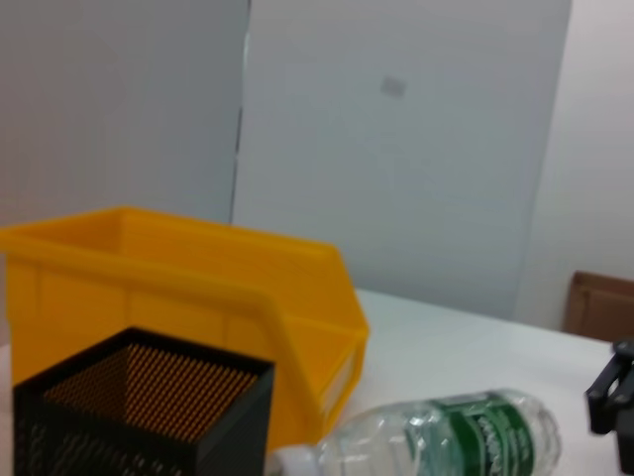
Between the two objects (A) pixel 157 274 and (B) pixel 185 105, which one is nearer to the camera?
(A) pixel 157 274

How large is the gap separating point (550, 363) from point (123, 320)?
42.8 cm

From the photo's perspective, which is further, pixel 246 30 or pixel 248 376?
pixel 246 30

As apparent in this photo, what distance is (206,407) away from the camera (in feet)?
0.900

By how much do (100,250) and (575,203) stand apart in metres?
2.314

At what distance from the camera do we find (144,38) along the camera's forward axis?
1.934 feet

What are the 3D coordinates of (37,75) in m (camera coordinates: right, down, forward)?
(-0.212, -0.128, 0.472)

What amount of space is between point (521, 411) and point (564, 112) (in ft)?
7.482

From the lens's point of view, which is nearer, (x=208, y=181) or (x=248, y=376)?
(x=248, y=376)

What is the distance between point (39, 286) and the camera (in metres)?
0.391

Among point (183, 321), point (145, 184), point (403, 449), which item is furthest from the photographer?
point (145, 184)

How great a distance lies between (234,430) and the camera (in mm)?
223

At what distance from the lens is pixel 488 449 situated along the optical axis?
0.327 metres

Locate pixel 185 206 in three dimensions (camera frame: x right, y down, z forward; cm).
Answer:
(-14.9, -4.1, 72.1)

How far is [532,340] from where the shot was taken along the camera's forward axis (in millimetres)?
668

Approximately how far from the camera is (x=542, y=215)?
2486 millimetres

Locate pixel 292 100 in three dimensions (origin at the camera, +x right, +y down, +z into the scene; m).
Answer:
(-0.024, -0.187, 0.806)

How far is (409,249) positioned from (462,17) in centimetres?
30.0

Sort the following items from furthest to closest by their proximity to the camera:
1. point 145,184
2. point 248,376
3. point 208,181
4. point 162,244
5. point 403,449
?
point 208,181 → point 145,184 → point 162,244 → point 403,449 → point 248,376

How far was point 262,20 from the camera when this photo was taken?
2.601ft

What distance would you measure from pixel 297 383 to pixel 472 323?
1.362 feet

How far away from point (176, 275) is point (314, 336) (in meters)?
0.152

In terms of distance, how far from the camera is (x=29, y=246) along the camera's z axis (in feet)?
1.262
